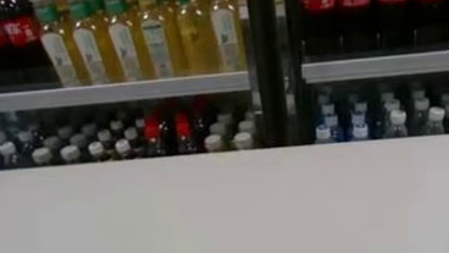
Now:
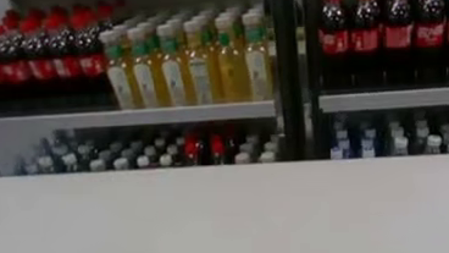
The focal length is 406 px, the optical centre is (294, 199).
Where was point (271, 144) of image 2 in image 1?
[246, 124]
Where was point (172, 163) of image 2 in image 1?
[131, 150]
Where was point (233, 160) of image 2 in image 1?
[203, 144]
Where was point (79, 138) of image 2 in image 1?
[21, 123]
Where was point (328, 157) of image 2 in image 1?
[314, 138]
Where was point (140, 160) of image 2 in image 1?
[93, 148]
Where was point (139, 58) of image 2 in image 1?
[80, 21]
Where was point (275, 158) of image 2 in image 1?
[252, 141]
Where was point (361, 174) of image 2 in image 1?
[376, 167]
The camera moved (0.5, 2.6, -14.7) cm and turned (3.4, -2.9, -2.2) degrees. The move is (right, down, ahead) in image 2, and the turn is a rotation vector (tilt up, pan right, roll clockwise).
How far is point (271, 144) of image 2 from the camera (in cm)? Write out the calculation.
Match in image 1: (246, 124)
Lens distortion: small
With the camera's turn undone = (246, 124) rotated by (-3.4, 2.9, 2.2) degrees = (269, 148)
Disparity in y = 148 - 144 = 4 px, too small to triangulate
Depth by eye ~ 114.4 cm
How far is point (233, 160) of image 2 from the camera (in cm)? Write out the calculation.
Match in image 1: (203, 144)
Lens distortion: small
With the camera's turn undone = (203, 144) rotated by (-3.4, 2.9, 2.2) degrees = (227, 166)
Disparity in x = 227 - 233 = -6 px, too small to triangulate
Depth by eye ~ 112.8 cm
